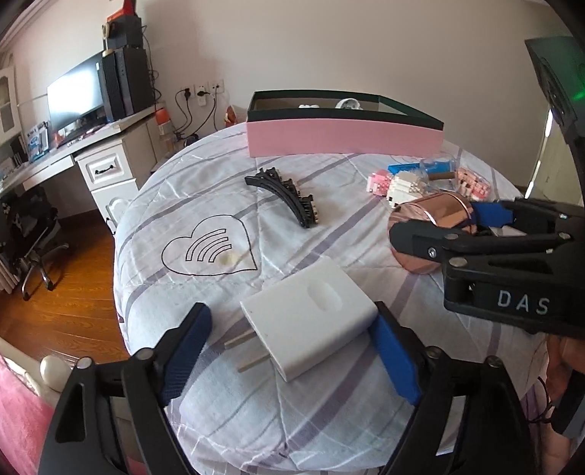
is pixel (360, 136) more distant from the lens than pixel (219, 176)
yes

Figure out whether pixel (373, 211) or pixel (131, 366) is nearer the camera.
Pixel (131, 366), it seems.

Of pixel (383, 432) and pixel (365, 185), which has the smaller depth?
Pixel (383, 432) is nearer the lens.

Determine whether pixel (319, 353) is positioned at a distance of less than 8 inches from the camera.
yes

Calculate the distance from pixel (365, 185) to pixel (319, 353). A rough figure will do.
About 7 inches.

